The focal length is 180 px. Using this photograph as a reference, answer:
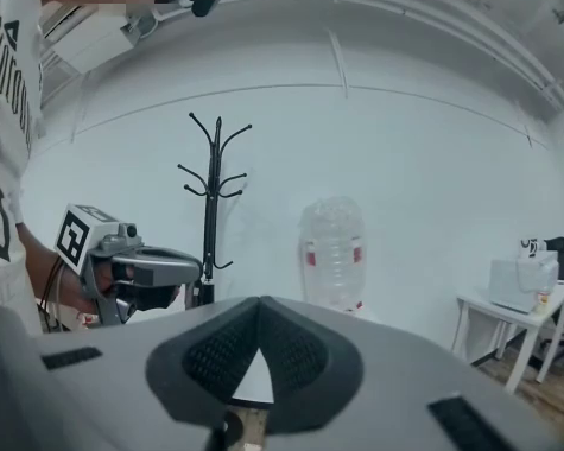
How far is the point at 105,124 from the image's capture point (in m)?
1.014

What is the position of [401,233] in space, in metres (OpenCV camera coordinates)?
(0.668, 0.052, 0.932)

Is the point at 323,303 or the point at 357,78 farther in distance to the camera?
the point at 357,78

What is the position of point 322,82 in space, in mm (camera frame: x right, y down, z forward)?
(294, -922, 969)

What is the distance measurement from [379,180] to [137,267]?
3.589ft

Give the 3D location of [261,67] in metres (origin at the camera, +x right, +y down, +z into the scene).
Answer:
(-0.108, -1.111, 0.984)

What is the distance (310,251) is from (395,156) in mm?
779

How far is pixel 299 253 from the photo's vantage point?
0.944 metres

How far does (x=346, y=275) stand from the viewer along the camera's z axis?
70.1cm

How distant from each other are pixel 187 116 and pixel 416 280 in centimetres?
177.1

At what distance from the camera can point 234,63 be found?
3.248ft

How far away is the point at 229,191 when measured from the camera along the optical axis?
37.90 inches

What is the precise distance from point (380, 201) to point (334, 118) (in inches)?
21.70

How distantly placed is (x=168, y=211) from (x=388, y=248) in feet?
4.260

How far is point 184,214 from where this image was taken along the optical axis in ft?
3.161

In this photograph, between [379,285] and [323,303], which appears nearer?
[323,303]

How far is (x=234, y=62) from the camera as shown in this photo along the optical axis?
991 mm

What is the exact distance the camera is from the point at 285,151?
3.156ft

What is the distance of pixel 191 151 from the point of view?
3.199 ft

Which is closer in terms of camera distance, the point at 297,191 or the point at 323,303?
the point at 323,303

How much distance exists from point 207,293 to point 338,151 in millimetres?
996
